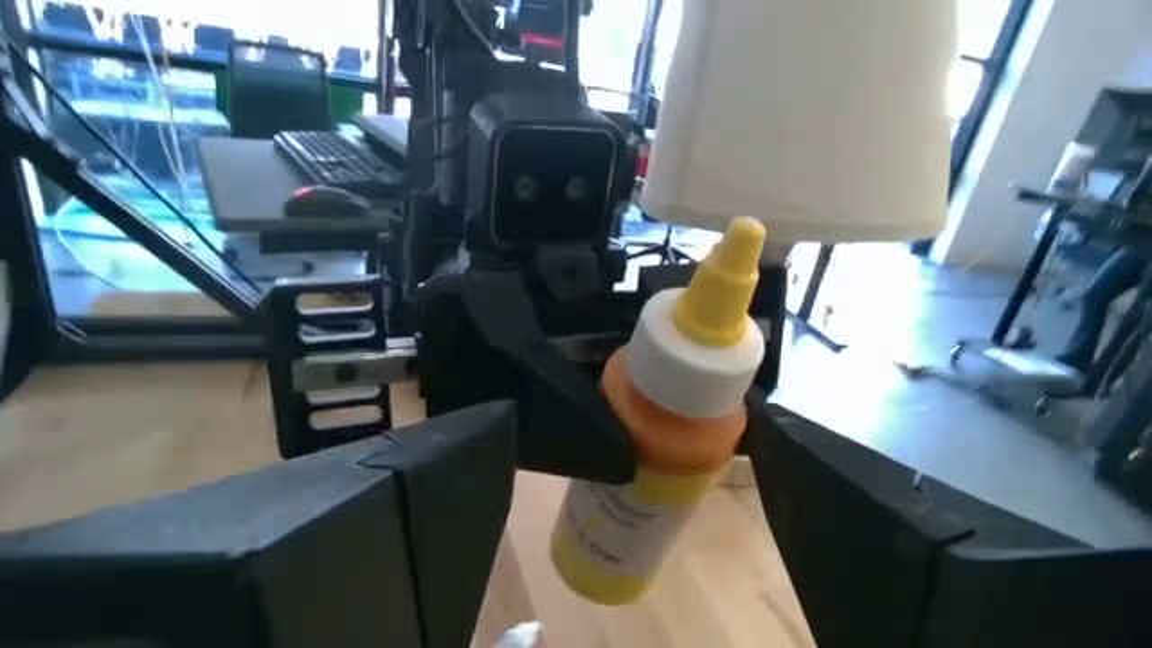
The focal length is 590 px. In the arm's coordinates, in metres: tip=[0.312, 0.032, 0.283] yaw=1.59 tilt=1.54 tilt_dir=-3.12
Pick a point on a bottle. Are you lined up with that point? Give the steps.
Bottle: pixel (670, 414)
Where the gripper would land if it went straight down: below the image
Offset right in the image ≈ 0.008 m
Offset up in the image ≈ 0.013 m
Image right, in the arm's axes = (cos(yaw), sin(yaw)) = (cos(1.59), sin(1.59)) = (-0.019, 1.000)
Image up, in the arm's axes = (-sin(yaw), cos(yaw)) = (-1.000, -0.019)
Move = offset right × image right + offset up × image up = 0.008 × (-0.019, 1.000) + 0.013 × (-1.000, -0.019) = (-0.013, 0.008) m
New position = tip + move = (0.312, 0.032) + (-0.013, 0.008) = (0.299, 0.040) m
Length of the move = √((-0.013)² + 0.008²) = 0.015 m
Lined up (within 0.02 m)? 0.015 < 0.02, so yes
